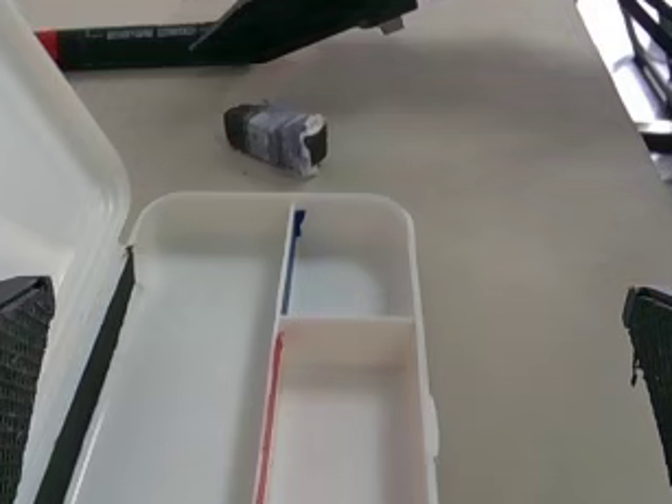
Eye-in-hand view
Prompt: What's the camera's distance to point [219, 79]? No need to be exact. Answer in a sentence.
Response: Relative to the camera, point [219, 79] sits at a depth of 15 in.

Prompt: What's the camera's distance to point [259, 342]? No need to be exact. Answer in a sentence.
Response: Relative to the camera, point [259, 342] sits at a depth of 10 in.

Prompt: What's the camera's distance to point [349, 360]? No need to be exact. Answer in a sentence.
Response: Relative to the camera, point [349, 360] sits at a depth of 9 in.

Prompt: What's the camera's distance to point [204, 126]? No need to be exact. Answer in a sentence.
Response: Relative to the camera, point [204, 126] sits at a depth of 14 in.

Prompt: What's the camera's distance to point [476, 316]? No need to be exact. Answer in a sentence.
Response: Relative to the camera, point [476, 316] sits at a depth of 10 in.

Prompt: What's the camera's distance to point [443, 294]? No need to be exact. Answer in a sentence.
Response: Relative to the camera, point [443, 294] sits at a depth of 10 in.

